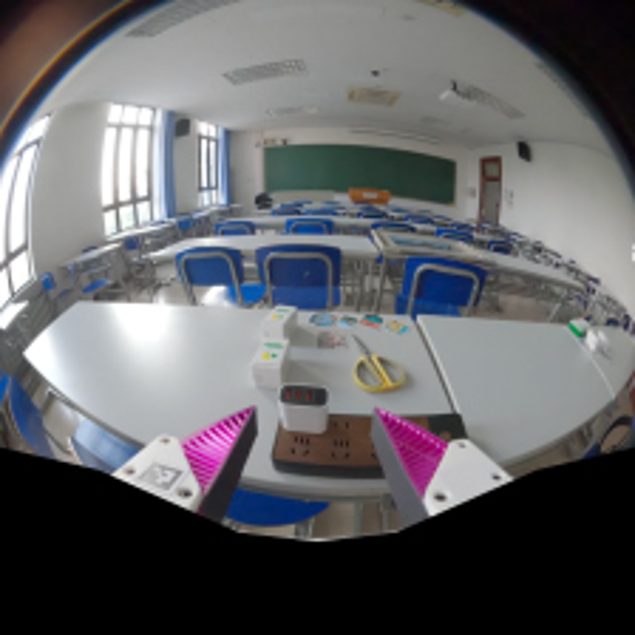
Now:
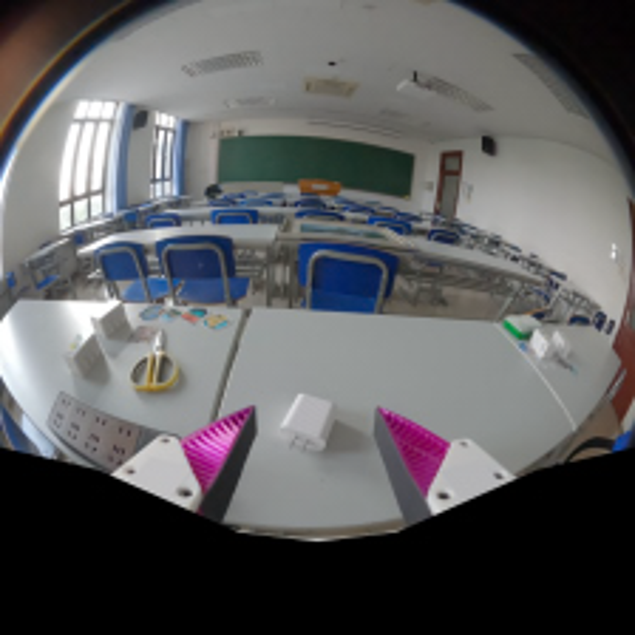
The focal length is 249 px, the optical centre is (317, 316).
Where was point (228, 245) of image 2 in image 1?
[336, 255]
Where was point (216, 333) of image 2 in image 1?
[403, 337]
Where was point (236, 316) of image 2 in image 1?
[410, 322]
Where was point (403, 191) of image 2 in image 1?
[448, 198]
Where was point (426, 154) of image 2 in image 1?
[466, 160]
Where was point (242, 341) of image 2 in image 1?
[431, 343]
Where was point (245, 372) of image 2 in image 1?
[450, 366]
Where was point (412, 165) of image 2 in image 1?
[454, 172]
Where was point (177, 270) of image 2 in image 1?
[278, 278]
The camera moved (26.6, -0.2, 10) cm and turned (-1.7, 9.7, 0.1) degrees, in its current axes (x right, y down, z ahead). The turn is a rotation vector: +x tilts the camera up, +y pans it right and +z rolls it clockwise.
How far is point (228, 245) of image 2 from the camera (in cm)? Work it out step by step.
In image 1: (336, 255)
Lens distortion: too large to triangulate
Estimated depth ~ 92.1 cm
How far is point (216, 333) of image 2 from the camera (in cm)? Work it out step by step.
In image 1: (403, 337)
Lens distortion: too large to triangulate
Estimated depth ~ 40.2 cm
